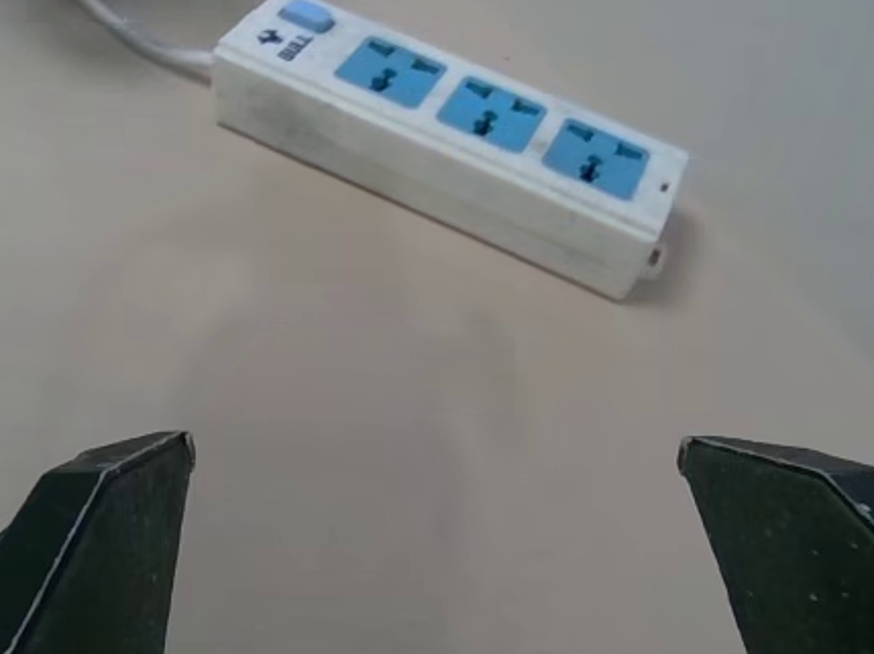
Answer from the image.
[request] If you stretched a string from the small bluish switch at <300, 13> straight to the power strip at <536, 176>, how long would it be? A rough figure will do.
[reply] My estimate is 11 cm.
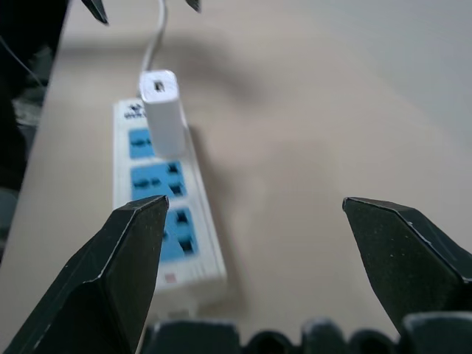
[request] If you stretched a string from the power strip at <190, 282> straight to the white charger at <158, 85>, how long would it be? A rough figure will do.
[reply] My estimate is 12 cm.
